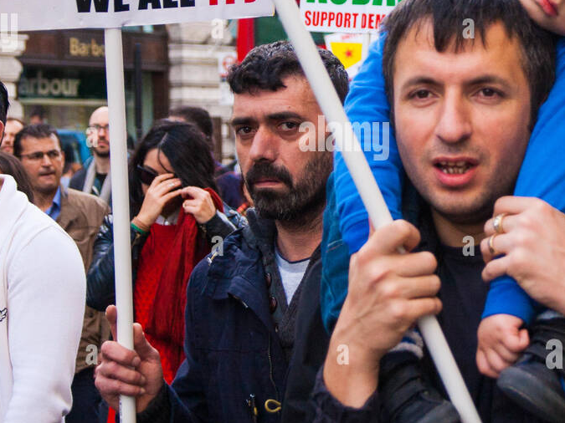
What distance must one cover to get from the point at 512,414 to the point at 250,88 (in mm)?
1634

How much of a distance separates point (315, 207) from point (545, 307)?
4.47 ft

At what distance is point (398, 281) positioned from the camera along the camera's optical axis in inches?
68.3

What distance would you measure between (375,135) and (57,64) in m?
17.2

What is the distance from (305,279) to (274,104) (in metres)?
1.07

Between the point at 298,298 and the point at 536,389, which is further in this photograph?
the point at 298,298

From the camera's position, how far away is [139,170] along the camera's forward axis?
206 inches

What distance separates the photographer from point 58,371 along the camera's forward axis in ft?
11.1

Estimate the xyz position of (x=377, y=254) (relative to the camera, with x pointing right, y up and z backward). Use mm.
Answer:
(139, -63, -1752)

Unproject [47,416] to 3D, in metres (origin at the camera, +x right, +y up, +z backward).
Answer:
(-0.63, -0.55, -3.31)

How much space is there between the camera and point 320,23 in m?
7.87

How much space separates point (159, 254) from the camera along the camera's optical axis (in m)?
4.74

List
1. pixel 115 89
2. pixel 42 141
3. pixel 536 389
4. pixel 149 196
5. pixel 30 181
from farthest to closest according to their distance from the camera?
pixel 42 141, pixel 30 181, pixel 149 196, pixel 115 89, pixel 536 389

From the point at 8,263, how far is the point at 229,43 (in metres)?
18.0

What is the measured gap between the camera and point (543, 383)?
1662 mm

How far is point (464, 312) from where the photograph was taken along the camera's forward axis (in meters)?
1.93

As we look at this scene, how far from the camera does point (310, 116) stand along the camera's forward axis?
3.22 m

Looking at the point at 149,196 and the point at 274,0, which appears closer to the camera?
the point at 274,0

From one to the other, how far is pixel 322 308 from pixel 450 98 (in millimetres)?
434

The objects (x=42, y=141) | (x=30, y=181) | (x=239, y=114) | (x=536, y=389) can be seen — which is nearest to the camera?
(x=536, y=389)

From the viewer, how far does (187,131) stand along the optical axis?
5.10 meters

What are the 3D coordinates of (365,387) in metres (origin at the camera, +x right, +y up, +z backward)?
(0.12, -0.26, -1.79)

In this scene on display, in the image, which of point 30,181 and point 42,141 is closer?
point 30,181
